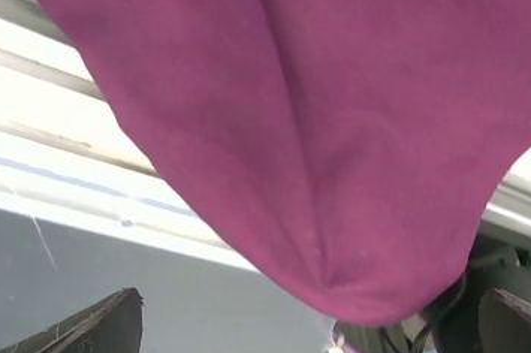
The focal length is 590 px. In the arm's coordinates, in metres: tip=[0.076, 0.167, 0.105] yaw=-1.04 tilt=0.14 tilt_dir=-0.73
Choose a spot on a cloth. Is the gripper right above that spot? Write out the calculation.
Cloth: pixel (331, 48)
Where the gripper would land: (275, 81)
Gap right in the image ≈ 0.020 m
Gap up in the image ≈ 0.011 m
Image right, in the arm's axes = (cos(yaw), sin(yaw)) = (cos(-1.04), sin(-1.04)) = (0.506, -0.862)
Image up, in the arm's axes = (-sin(yaw), cos(yaw)) = (0.862, 0.506)
Move = gap right * image right + gap up * image up = 0.020 * (0.506, -0.862) + 0.011 * (0.862, 0.506) = (0.020, -0.012) m
Target = tip + move = (0.076, 0.167) + (0.020, -0.012) = (0.096, 0.155) m
Length of the move = sqrt(0.020^2 + (-0.012)^2) = 0.023 m
Lined up (within 0.02 m)? 0.023 >= 0.02, so no
